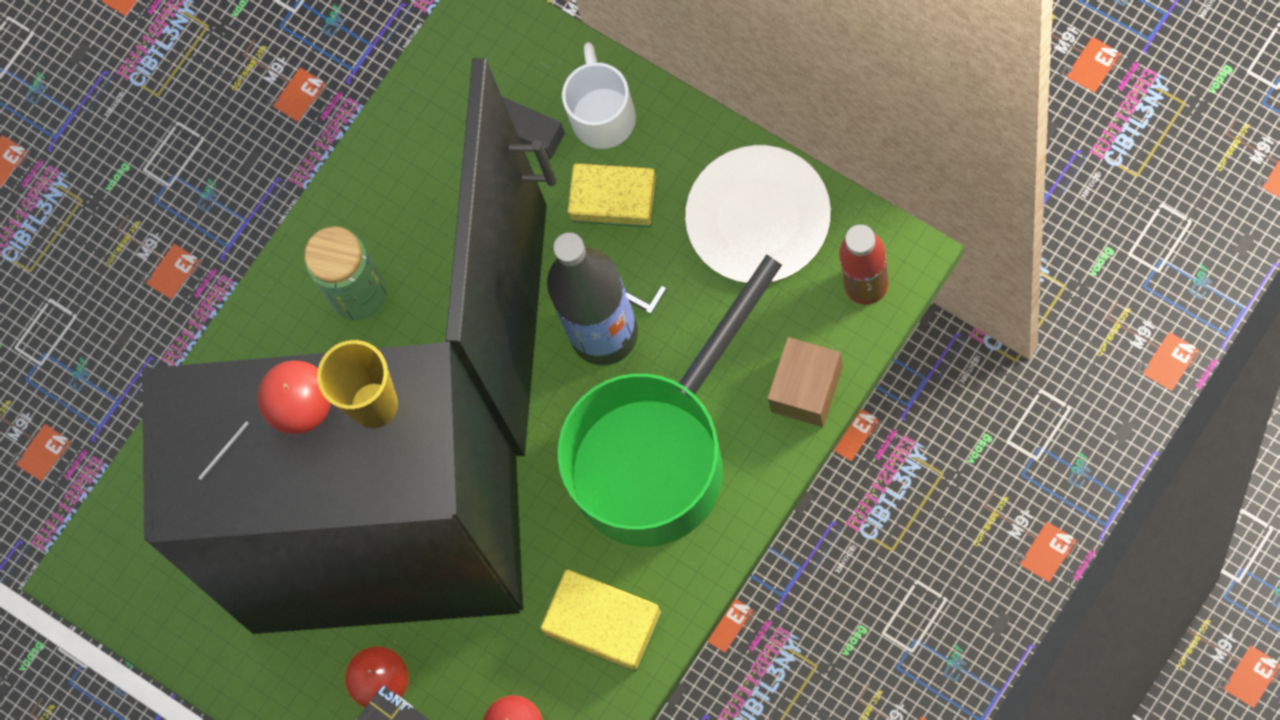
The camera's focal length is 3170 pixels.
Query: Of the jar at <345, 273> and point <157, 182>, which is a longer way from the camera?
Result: Point <157, 182> is deeper.
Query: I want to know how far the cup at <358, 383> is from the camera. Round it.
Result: The camera is 301 centimetres from the cup at <358, 383>.
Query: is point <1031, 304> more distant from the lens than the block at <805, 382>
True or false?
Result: true
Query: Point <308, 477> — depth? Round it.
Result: Approximately 301 centimetres.
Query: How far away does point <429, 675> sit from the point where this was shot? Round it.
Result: It's roughly 340 centimetres from the lens.
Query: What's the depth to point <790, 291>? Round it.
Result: 348 centimetres or so.
